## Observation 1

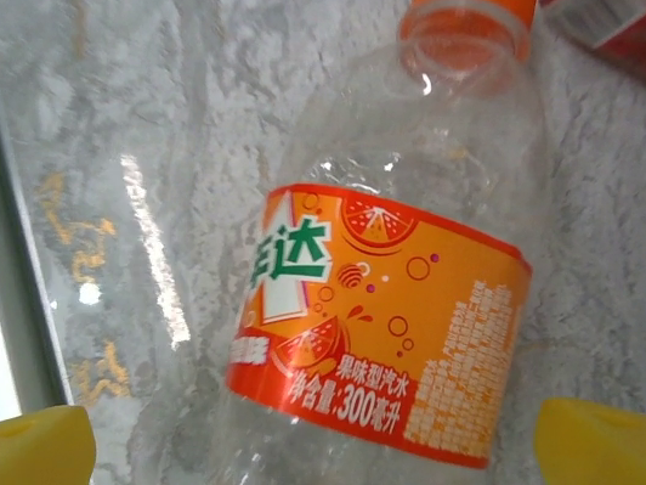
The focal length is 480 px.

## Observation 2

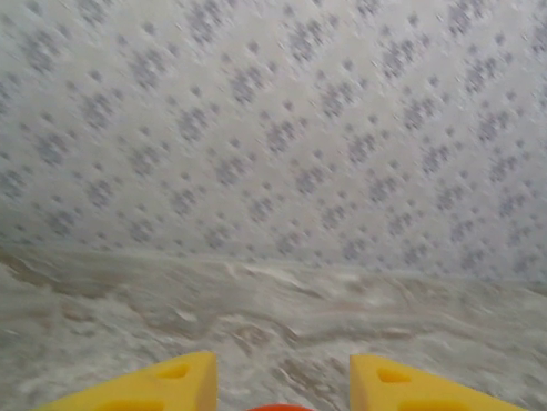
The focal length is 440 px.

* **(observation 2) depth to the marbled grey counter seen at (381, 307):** 697 mm.
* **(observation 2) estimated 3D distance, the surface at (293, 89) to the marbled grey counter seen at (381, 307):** 375 mm.
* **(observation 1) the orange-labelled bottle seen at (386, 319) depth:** 82 mm.
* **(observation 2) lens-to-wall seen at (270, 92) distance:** 541 mm.
